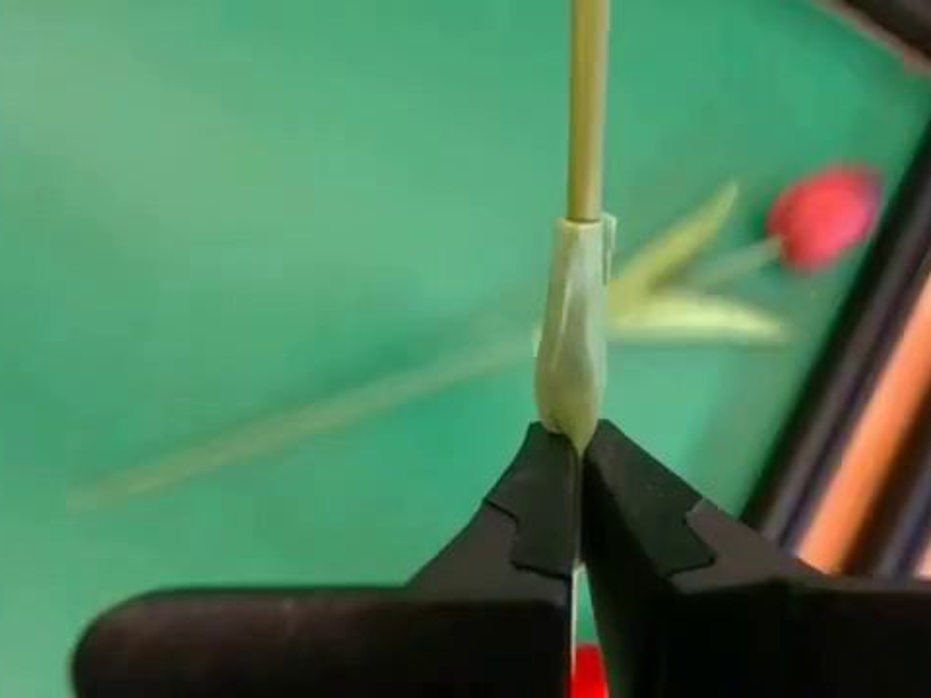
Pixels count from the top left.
(1) I need the width of the red tulip @ (825, 212). (Unit: centimetres)
Solution: around 3.4 centimetres
(2) How long does the red tulip @ (825, 212) measure from end to end in centimetres?
Solution: around 5.2 centimetres
